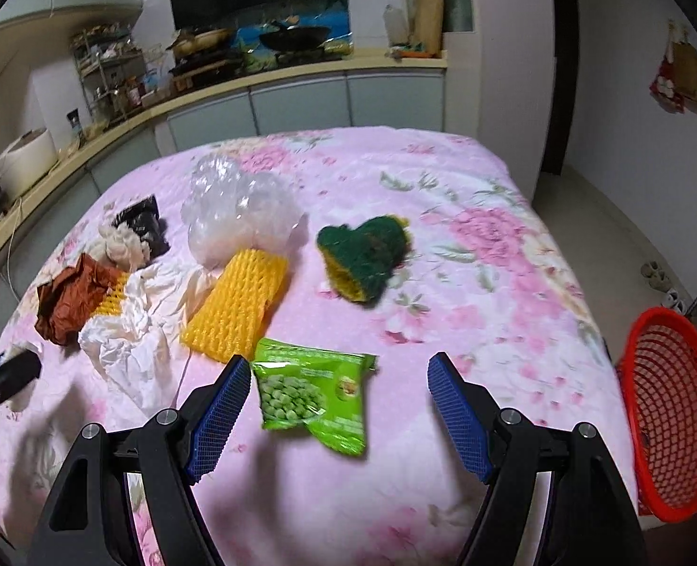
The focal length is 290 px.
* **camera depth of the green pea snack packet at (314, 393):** 12.0 centimetres
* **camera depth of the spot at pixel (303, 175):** 30.6 centimetres
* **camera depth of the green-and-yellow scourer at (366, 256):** 16.9 centimetres
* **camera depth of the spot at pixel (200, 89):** 82.2 centimetres
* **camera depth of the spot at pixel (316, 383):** 12.1 centimetres
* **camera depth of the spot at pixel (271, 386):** 11.8 centimetres
